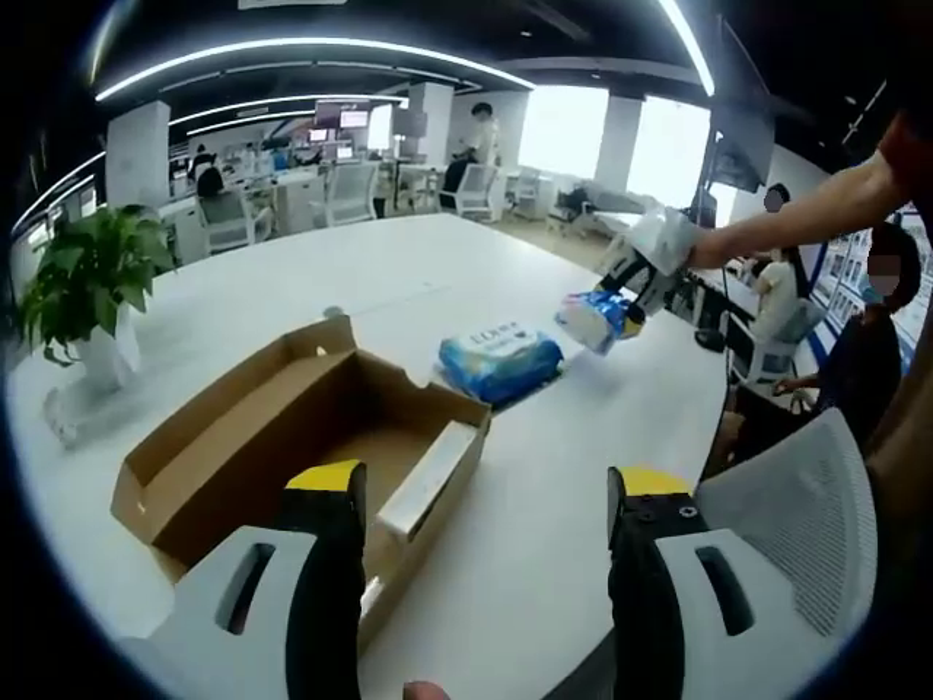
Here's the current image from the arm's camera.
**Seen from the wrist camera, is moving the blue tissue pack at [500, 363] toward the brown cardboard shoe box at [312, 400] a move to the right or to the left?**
Left

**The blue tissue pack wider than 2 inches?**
Yes

